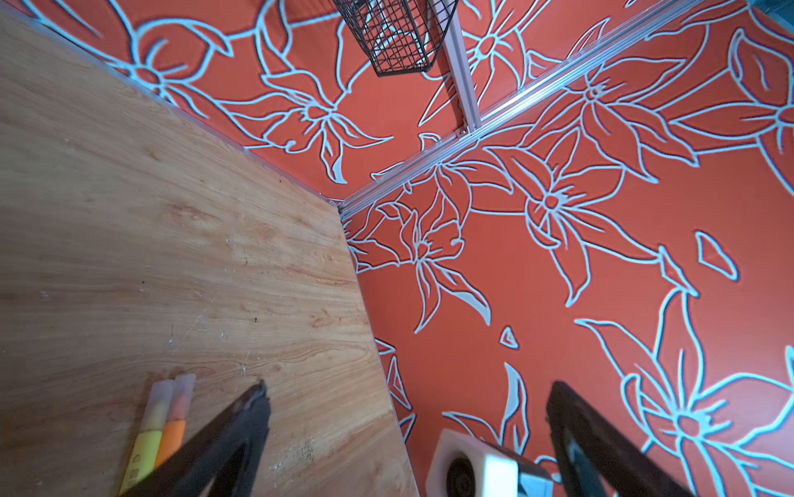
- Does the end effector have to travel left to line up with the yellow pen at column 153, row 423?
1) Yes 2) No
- 1)
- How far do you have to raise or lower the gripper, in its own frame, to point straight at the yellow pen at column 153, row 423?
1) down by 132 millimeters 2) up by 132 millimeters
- 1)
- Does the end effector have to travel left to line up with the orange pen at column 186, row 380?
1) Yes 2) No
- 1)
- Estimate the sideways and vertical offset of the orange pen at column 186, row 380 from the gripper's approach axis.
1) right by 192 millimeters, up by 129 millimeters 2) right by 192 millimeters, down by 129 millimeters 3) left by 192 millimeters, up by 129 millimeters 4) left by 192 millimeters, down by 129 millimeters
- 4)
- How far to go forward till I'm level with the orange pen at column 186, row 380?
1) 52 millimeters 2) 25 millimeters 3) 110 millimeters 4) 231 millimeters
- 3)
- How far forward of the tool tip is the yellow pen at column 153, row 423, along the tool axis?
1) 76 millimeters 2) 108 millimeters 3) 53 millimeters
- 1)
